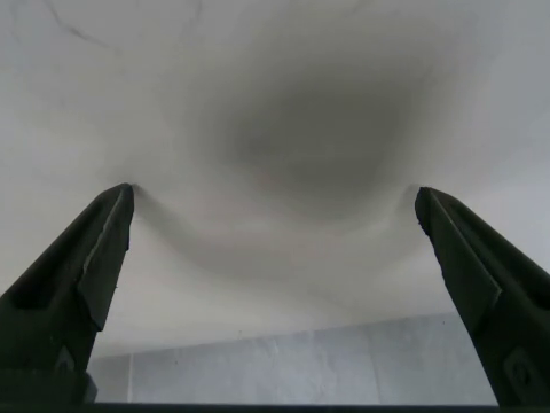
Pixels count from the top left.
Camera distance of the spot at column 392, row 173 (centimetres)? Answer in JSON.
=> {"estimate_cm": 16.3}
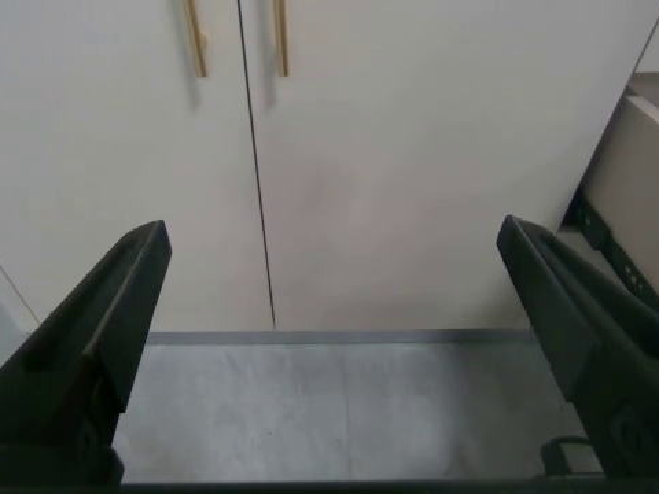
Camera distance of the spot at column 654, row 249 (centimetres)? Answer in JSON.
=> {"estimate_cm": 48.9}
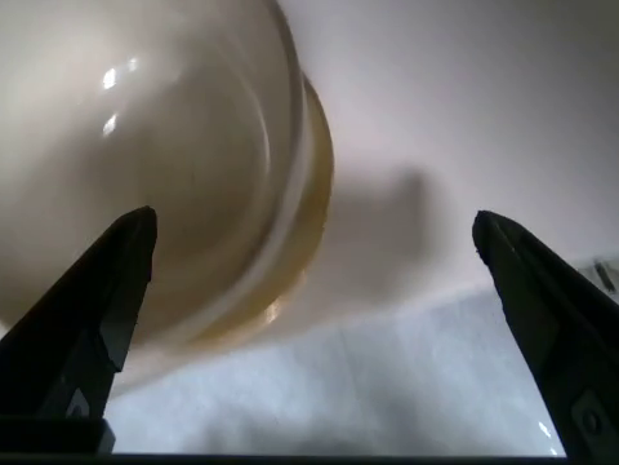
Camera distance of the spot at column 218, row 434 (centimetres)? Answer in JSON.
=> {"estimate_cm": 63.0}
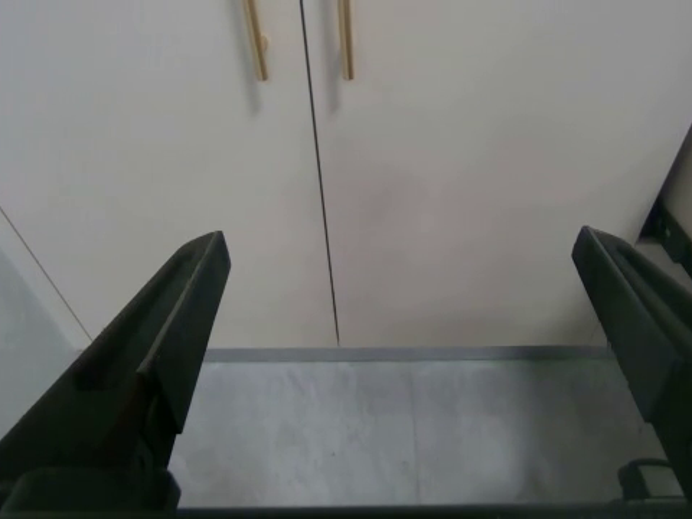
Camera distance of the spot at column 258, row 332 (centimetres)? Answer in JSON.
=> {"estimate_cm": 72.0}
